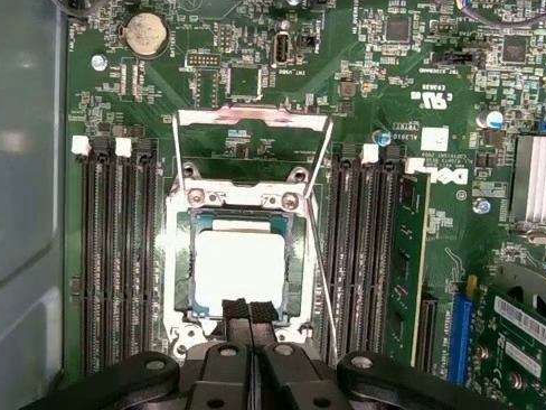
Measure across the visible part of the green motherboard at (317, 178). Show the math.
True size ≈ 22.5 cm
Endpoints: (67, 178), (514, 178)
Size in the image = 514 - 67 = 447 px
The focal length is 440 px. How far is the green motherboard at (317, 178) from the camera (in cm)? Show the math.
Depth = focal length * true size / size in the image = 440 * 22.5 / 447 = 22.1 cm
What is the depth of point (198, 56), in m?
0.22
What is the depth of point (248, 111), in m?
0.21
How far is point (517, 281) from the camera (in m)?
0.19
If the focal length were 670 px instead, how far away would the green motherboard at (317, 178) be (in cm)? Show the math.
Depth = focal length * true size / size in the image = 670 * 22.5 / 447 = 33.7 cm
